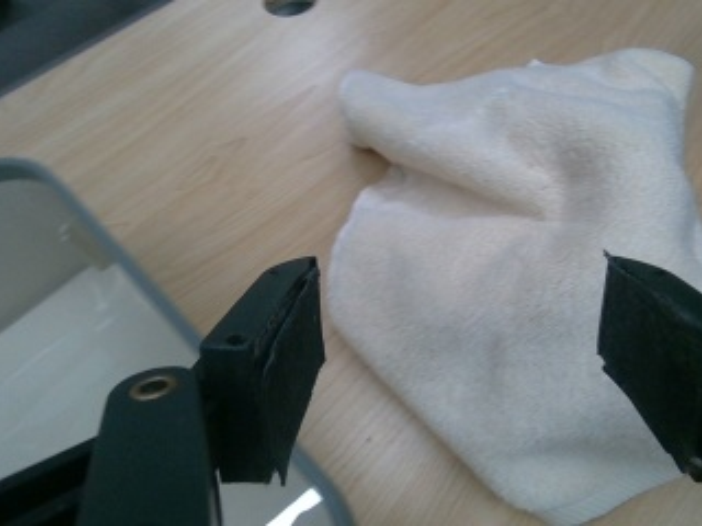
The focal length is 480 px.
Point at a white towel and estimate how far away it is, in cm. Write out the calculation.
Position in the image: (534, 180)
Edge pixels: (461, 81), (644, 487)
Apparent span = √((644 − 461)² + (487 − 81)²) = 445 px
True span ≈ 24.4 cm
Depth = focal length × true span ÷ apparent span = 480 × 24.4 ÷ 445 = 26.3 cm
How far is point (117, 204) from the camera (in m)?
0.33
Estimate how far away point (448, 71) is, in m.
0.37
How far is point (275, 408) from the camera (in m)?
0.08
